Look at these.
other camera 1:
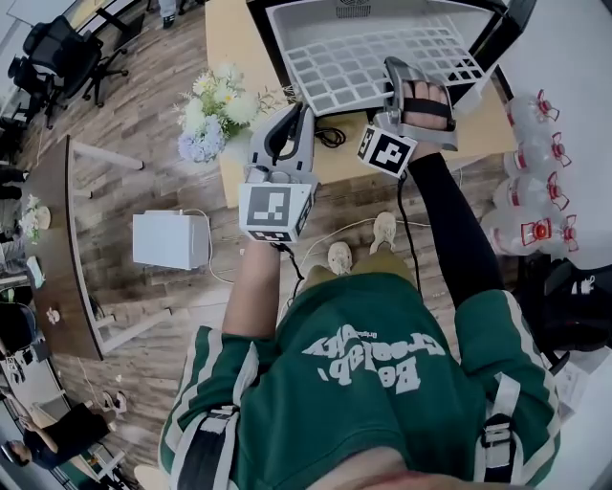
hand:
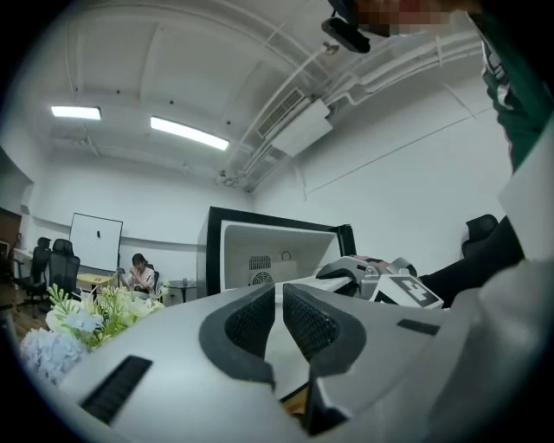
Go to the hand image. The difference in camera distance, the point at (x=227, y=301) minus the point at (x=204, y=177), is -9.1 feet.
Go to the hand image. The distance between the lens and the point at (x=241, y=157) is 8.6 feet.
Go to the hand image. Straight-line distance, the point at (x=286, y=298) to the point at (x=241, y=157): 9.8 feet.
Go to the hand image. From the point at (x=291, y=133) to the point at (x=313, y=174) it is 2.4 feet.
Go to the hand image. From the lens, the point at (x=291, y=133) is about 5.7 feet away.
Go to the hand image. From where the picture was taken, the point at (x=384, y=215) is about 4.1 feet away.
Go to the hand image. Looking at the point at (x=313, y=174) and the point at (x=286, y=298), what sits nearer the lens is the point at (x=286, y=298).
